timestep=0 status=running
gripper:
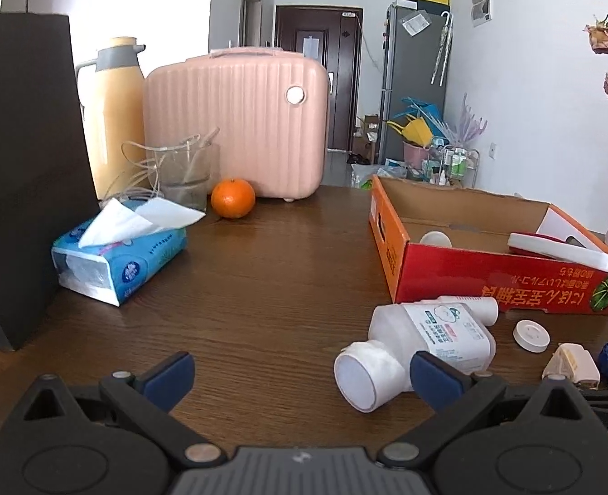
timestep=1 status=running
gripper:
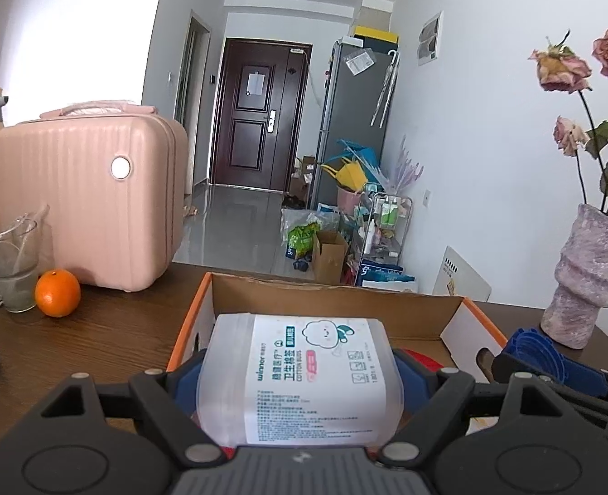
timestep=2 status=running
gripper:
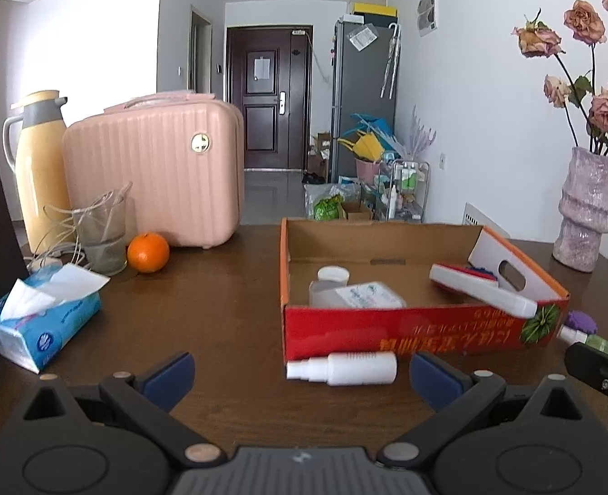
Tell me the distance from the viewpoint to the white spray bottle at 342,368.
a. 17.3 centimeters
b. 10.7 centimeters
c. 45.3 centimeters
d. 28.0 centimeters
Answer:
d
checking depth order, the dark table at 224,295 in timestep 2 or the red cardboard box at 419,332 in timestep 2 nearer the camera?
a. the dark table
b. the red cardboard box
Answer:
b
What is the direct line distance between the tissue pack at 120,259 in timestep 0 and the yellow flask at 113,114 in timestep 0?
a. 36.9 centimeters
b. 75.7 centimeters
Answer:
a
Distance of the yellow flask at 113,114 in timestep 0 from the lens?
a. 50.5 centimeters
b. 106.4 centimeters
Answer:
a
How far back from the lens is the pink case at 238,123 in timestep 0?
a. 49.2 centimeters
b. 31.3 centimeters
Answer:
a
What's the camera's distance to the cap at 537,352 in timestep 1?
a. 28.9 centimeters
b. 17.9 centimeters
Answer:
b
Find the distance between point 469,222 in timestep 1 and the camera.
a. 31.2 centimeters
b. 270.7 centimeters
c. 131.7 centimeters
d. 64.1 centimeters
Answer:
c
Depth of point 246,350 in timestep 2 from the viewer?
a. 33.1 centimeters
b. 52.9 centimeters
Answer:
a
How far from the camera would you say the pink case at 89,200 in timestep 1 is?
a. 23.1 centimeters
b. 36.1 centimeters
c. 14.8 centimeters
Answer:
b
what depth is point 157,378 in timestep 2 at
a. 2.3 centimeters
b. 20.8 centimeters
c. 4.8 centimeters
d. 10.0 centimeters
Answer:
d
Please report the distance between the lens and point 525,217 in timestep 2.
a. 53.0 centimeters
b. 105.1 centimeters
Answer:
b
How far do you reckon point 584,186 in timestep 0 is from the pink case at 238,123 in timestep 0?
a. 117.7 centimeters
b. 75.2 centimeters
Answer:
a
